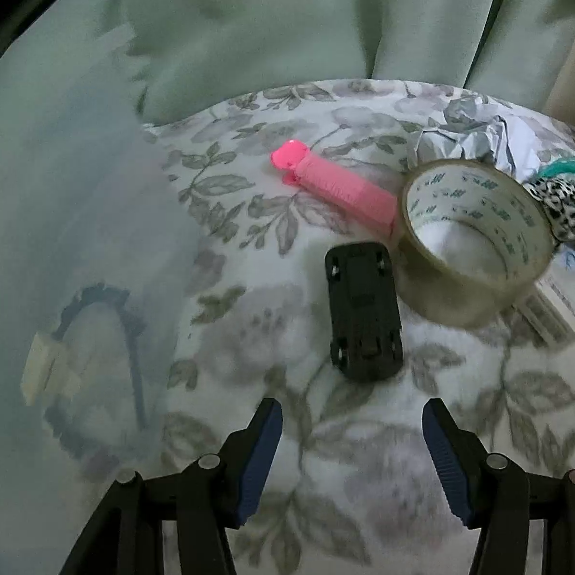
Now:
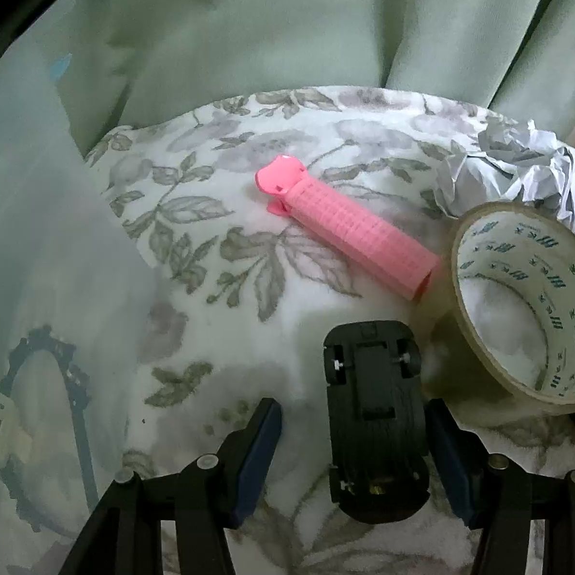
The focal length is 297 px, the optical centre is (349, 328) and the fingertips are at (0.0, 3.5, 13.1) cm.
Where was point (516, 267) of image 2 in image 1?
[472, 208]
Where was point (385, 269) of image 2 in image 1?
[368, 214]
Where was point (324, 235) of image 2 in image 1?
[324, 195]
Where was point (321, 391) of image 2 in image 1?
[325, 295]
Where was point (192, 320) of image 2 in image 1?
[229, 260]
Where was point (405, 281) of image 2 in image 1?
[383, 222]
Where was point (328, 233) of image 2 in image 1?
[326, 193]
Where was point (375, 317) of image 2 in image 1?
[360, 241]
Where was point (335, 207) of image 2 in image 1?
[331, 175]
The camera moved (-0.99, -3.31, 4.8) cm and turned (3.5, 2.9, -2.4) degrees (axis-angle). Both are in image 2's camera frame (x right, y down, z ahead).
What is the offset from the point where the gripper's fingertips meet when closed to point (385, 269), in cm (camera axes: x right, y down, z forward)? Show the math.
Same point in image 1: (368, 214)
Lens distortion: too large to triangulate
Estimated depth: about 12.7 cm
Right of the camera = (x - centre x) * depth / focal length = (385 - 349) * 12.7 / 297 = 1.5 cm
Down from the camera = (y - centre y) * depth / focal length = (269 - 328) * 12.7 / 297 = -2.5 cm
From the fingertips = (right, down, depth) - fingertips = (1.5, -2.5, 12.7) - (0.0, 3.5, 13.1) = (1.5, -6.0, -0.4) cm
Would the fingertips close on that exact spot? no
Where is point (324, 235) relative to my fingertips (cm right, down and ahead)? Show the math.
Same point in image 1: (324, 195)
Lens distortion: too large to triangulate
Estimated depth: about 14.2 cm
Right of the camera: about -1.3 cm
Down from the camera: about -4.6 cm
From the fingertips = (right, down, depth) - fingertips = (-1.3, -4.6, 14.2) - (0.0, 3.5, 13.1) = (-1.3, -8.1, 1.1) cm
Would the fingertips close on that exact spot? no
